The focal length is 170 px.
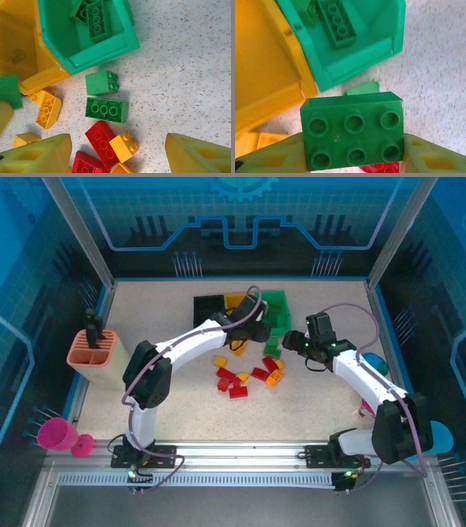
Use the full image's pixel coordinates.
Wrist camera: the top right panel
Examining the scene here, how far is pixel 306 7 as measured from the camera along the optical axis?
209mm

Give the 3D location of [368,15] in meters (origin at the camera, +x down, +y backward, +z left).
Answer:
(-0.098, -0.236, -0.025)

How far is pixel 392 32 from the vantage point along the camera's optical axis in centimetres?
20.8

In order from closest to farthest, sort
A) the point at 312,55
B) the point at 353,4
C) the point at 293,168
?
the point at 293,168 < the point at 312,55 < the point at 353,4

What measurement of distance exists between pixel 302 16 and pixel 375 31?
0.328 feet

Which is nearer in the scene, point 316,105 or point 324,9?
point 316,105

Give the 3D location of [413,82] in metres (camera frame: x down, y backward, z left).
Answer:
(-0.007, -0.255, -0.093)

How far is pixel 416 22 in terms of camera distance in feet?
0.904

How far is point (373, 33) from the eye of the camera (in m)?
0.245

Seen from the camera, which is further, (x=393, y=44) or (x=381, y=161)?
(x=393, y=44)

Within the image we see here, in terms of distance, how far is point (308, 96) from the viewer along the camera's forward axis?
0.616 ft

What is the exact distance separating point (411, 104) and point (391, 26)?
0.369 ft

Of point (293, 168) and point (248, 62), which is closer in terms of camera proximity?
point (293, 168)

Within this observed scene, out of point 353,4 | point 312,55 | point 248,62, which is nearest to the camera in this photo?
point 312,55

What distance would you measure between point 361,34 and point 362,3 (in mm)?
42

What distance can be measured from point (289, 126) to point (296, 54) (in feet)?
0.330

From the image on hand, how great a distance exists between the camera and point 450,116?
0.257m

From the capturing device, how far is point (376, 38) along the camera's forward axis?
0.245m

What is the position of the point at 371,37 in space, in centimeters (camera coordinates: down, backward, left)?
(-7.2, -25.0, -3.1)

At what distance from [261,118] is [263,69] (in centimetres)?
6.8

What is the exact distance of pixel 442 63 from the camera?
27.1 centimetres

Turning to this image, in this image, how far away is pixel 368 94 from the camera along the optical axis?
0.098 metres
